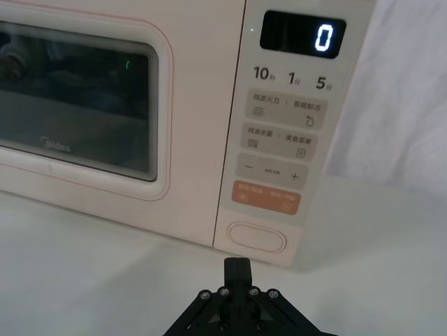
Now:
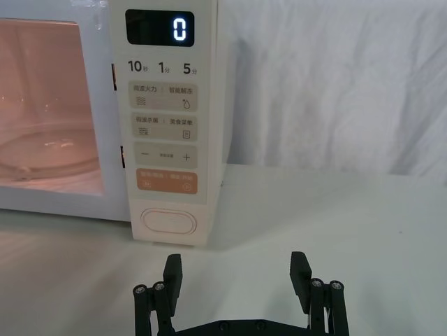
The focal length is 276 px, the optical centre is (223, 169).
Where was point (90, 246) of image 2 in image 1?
[166, 247]
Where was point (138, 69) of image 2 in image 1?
[264, 77]
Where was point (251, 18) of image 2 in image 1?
hidden
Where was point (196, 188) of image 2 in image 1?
[296, 209]
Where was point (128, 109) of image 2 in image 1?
[242, 118]
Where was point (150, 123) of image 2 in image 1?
[262, 136]
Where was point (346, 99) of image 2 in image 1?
[433, 113]
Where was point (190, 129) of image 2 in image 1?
[306, 148]
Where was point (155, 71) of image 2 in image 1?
[283, 82]
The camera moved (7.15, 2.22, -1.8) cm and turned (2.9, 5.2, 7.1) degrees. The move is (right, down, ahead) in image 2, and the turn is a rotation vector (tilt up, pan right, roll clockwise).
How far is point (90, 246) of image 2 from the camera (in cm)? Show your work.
Match in image 1: (166, 247)
Lens distortion: small
With the camera's turn undone = (166, 247) rotated by (-2.9, -5.2, -7.1) degrees = (150, 273)
Shift in x = 150 - 90 = 60 px
Pixels from centre = 150 - 223 = -73 px
Depth = (focal length * move right - pixels from centre * move ahead) / shift = (276 * 7.15 - (-73) * (-1.8)) / 60 = (1973.4 - 131.4) / 60 = 1842 / 60 = 30.7 cm
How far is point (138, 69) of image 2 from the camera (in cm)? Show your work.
Match in image 1: (264, 77)
Lens distortion: small
With the camera's turn undone = (264, 77) rotated by (-2.9, -5.2, -7.1) degrees = (228, 90)
Shift in x = 228 - 138 = 90 px
Pixels from centre = 228 - 223 = 5 px
Depth = (focal length * move right - pixels from centre * move ahead) / shift = (276 * 7.15 - 5 * (-1.8)) / 90 = (1973.4 - (-9)) / 90 = 1982.4 / 90 = 22.0 cm
